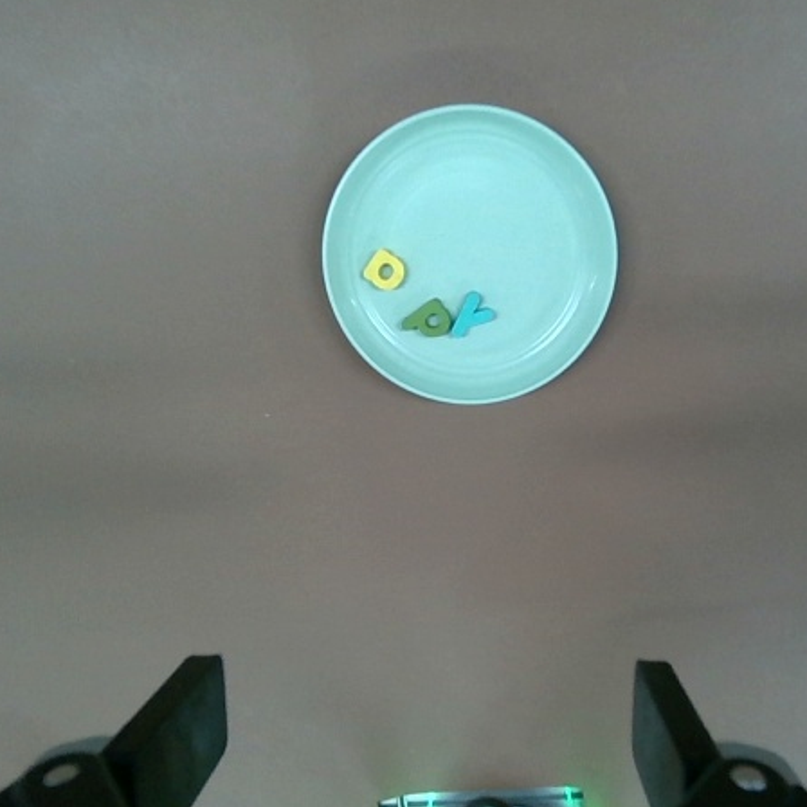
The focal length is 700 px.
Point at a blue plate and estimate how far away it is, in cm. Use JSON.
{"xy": [490, 211], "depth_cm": 47.5}
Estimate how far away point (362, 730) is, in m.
0.64
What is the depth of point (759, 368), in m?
0.52
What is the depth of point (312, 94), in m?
0.45
